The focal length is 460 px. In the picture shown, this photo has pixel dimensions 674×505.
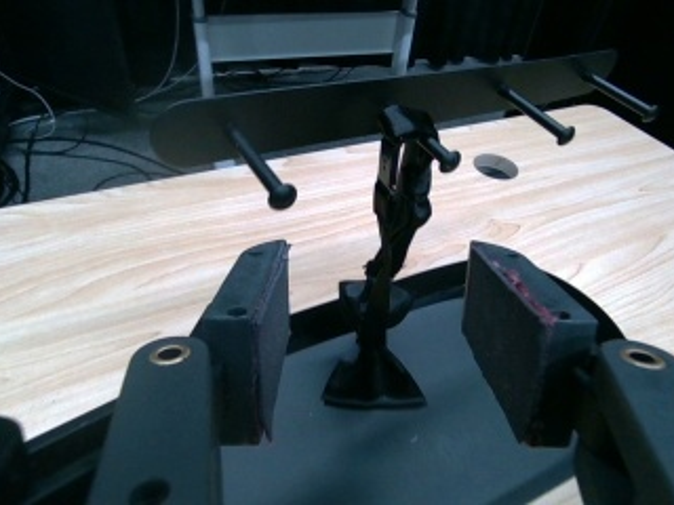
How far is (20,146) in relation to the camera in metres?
1.50

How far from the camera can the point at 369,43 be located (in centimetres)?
165.1

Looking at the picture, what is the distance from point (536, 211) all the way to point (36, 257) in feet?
1.45

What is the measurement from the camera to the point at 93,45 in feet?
4.35

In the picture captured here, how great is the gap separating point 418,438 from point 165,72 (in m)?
1.82

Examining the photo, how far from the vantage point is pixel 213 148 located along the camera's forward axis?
0.511 ft

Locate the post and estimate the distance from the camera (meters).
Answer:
(399,198), 0.185 meters

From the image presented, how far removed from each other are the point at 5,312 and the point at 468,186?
0.41 m

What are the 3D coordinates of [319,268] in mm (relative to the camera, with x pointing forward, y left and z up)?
(371, 14, -13)

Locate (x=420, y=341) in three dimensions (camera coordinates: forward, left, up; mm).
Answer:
(326, -59, -64)

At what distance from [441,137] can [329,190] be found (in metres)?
0.17

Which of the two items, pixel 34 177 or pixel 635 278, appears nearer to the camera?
pixel 635 278

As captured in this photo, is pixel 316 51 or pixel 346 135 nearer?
pixel 346 135

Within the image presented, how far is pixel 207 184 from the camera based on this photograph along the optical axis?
435mm

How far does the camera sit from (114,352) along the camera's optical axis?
0.30 metres

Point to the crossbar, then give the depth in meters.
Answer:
(352, 104), 0.172 meters

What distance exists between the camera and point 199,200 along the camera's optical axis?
0.42 m

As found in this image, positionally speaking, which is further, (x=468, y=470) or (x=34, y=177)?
(x=34, y=177)

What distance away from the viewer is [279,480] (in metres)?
0.25

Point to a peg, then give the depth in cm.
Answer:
(258, 167), 13.8 cm
